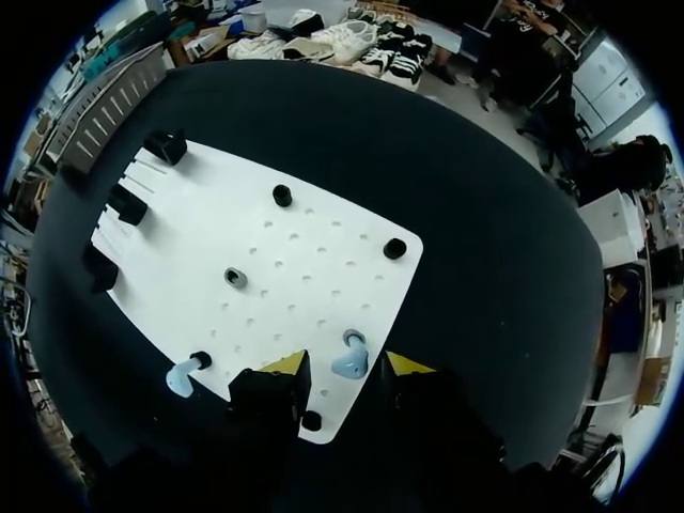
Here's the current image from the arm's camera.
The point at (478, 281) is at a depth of 6 inches.
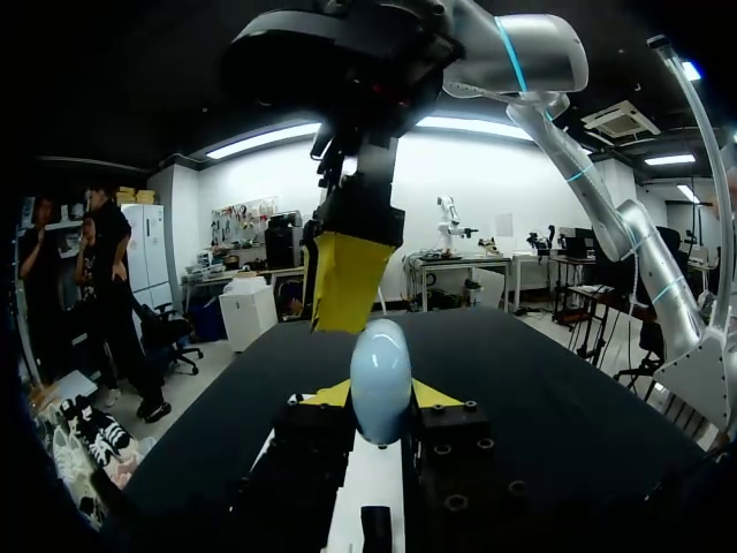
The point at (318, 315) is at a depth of 3 inches.
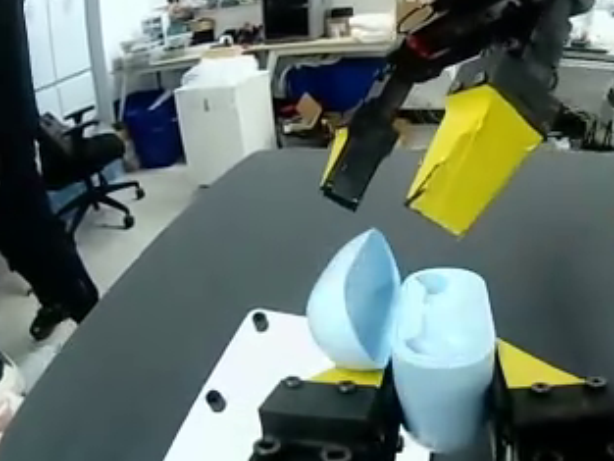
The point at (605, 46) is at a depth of 65 inches.
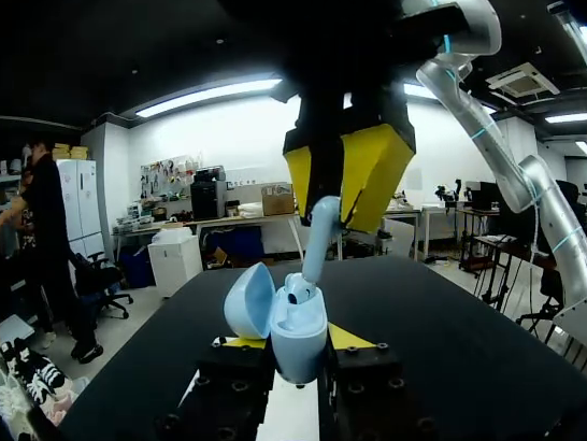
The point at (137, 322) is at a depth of 63 inches.
